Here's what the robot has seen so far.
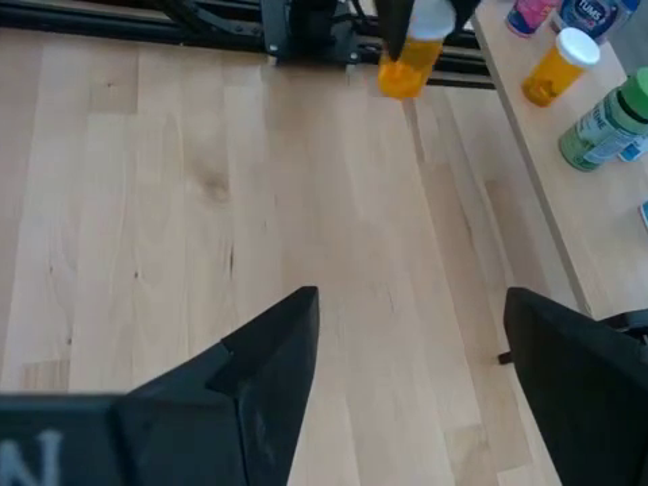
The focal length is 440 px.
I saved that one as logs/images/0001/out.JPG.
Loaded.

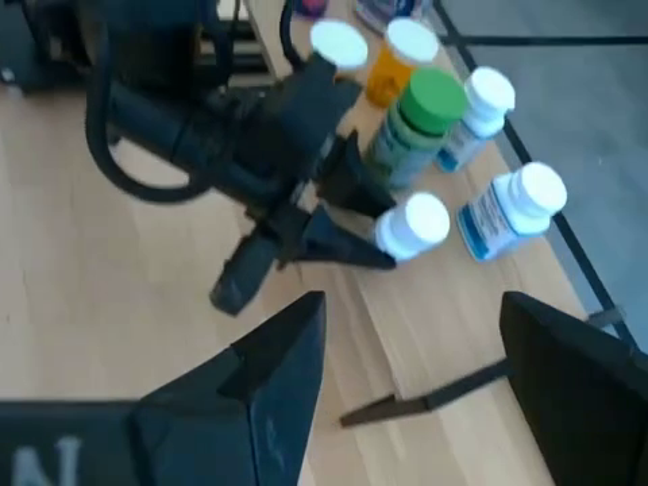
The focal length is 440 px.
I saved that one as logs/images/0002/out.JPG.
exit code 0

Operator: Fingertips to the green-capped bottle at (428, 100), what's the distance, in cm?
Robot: 21.4 cm
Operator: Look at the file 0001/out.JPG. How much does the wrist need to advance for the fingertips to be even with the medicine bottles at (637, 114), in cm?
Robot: 29.5 cm
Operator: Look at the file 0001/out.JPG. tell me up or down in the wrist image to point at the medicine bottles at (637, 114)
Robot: up
